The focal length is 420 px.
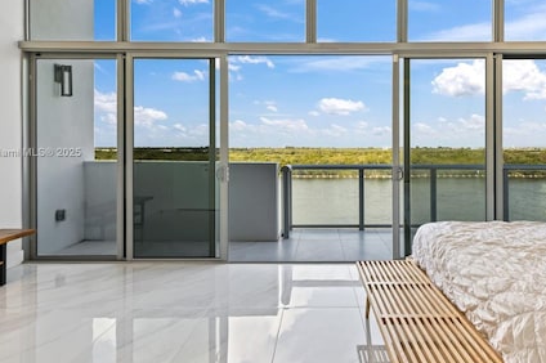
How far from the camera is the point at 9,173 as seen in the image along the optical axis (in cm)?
464

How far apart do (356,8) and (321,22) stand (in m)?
0.72

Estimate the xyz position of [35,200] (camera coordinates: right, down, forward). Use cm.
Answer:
(-249, 18, 487)

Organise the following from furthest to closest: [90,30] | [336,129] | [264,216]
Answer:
[336,129] → [264,216] → [90,30]

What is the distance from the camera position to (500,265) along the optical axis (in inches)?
80.1

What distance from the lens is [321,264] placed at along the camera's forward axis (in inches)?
178

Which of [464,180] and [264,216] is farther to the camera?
[264,216]

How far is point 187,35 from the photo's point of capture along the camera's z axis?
4.57 m

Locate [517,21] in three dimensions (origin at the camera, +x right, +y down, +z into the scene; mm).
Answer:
(2569, -1689, 4054)

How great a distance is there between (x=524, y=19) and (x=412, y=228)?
2509 millimetres

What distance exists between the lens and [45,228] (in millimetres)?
4949

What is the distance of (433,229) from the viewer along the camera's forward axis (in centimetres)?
300

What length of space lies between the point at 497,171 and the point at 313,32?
96.2 inches

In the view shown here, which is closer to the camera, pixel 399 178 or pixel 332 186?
pixel 399 178

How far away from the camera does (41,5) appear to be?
4.76 m

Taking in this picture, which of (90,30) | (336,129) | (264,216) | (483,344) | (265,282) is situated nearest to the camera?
(483,344)

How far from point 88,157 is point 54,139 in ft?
1.31

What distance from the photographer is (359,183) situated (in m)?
6.36

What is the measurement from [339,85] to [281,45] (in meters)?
3.63

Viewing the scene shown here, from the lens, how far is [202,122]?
4.61 meters

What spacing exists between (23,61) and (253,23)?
8.02ft

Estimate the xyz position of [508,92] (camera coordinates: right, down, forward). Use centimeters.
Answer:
(249, -95, 414)
